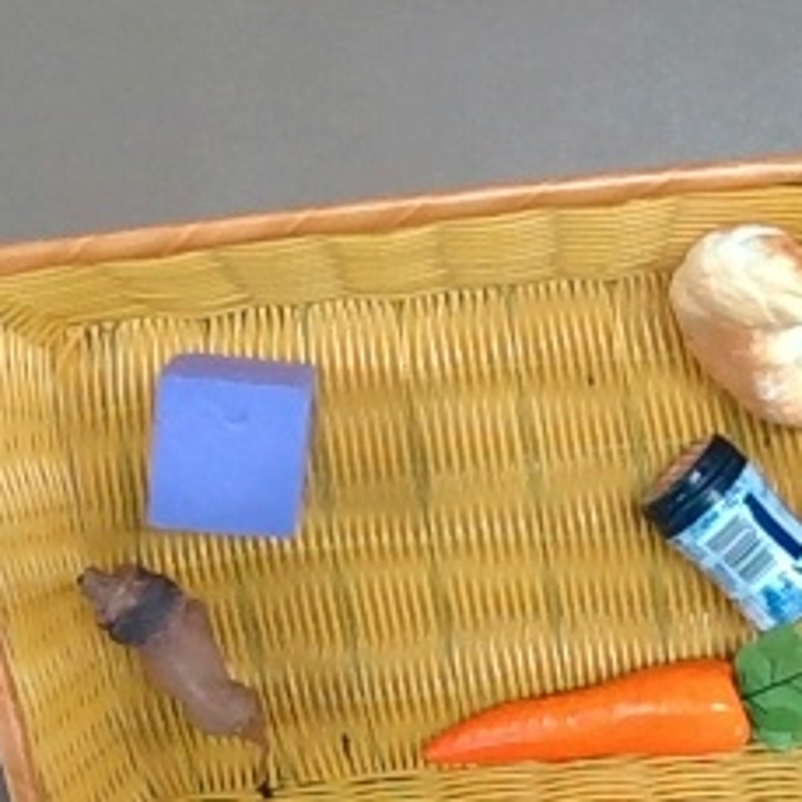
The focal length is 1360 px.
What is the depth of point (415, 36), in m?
0.572
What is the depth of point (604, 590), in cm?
60.4
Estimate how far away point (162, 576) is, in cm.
56.0
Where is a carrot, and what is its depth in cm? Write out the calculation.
Pixel: (684, 705)
Opposite edges: (472, 716), (745, 705)
Apparent size = sqrt((745 - 472)^2 + (716 - 705)^2) = 273 px
Real size: about 12.0 cm
Depth = focal length * real size / apparent size = 1360 * 12.0 / 273 = 59.8 cm
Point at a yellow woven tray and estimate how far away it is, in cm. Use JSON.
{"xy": [506, 393], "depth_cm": 59.1}
